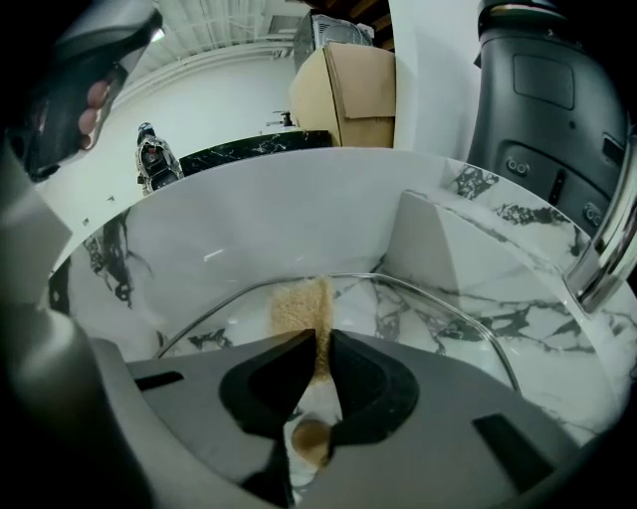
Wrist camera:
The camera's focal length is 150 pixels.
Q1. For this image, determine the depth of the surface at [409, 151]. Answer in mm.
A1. 116

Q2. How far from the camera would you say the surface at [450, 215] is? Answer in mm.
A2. 102

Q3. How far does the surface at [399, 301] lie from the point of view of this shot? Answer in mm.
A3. 184

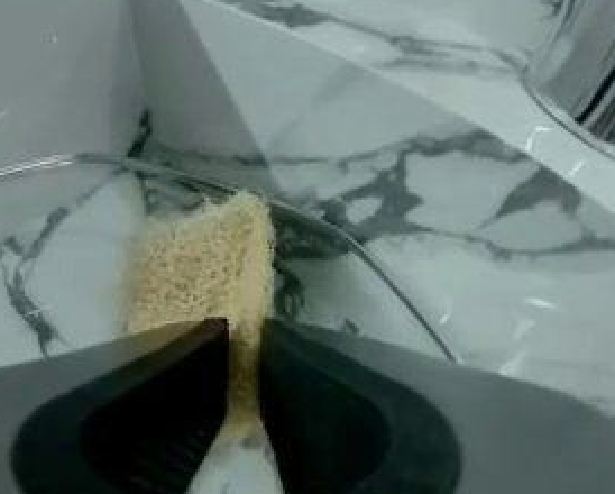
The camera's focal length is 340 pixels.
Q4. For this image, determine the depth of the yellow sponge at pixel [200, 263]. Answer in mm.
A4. 120

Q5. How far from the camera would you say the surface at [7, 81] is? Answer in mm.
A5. 104

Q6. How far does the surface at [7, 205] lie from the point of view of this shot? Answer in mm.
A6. 148

